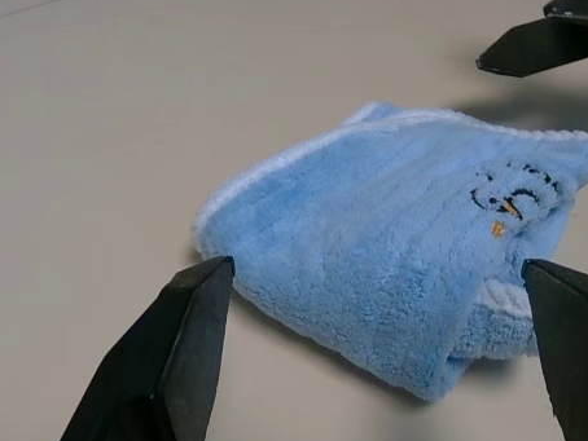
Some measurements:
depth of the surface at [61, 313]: 20.5 cm
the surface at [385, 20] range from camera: 45.8 cm
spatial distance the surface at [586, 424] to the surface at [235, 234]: 13.7 cm
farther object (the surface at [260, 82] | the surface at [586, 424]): The surface at [260, 82]
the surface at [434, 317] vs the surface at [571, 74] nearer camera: The surface at [434, 317]
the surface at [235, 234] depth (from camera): 19.8 cm
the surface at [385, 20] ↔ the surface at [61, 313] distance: 37.6 cm
